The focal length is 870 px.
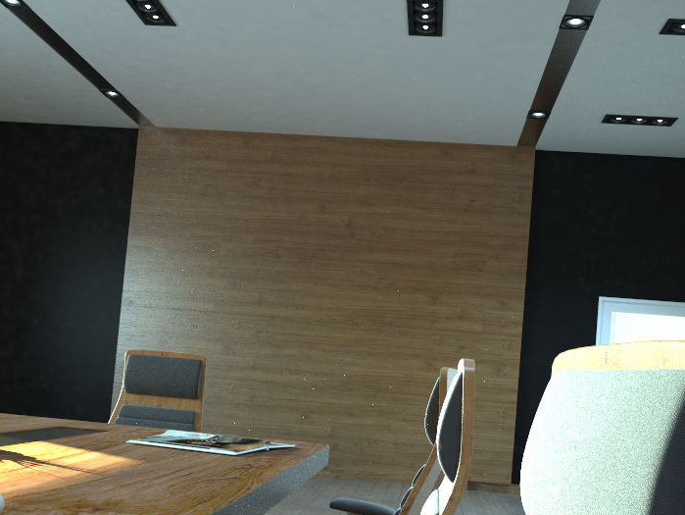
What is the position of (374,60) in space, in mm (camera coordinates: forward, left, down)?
(7373, -268, -1628)

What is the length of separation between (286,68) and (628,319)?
449cm

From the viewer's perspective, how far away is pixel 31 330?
9869 mm

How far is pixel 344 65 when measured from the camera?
754 centimetres

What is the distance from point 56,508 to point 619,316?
851cm

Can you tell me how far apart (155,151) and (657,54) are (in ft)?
18.1

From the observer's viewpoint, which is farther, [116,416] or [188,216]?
[188,216]

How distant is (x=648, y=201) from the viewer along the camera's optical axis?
30.8ft

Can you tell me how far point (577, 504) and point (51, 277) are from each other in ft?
32.3

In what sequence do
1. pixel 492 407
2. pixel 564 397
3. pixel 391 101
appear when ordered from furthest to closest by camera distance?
pixel 492 407, pixel 391 101, pixel 564 397

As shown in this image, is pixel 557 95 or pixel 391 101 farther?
pixel 391 101

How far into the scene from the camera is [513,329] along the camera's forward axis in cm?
924

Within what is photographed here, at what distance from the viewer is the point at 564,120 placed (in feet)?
27.9

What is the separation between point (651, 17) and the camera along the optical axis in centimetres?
614

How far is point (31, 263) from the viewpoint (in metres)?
9.99

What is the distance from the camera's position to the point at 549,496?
83 cm

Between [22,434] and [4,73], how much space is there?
652cm

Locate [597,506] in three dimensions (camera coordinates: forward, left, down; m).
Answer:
(0.69, -0.21, 0.20)

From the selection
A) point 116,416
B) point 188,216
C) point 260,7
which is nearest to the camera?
point 116,416

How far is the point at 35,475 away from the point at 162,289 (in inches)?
311

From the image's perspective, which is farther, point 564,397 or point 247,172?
point 247,172

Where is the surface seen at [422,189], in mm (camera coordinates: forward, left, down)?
(9549, -874, -730)

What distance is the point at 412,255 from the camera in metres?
9.45
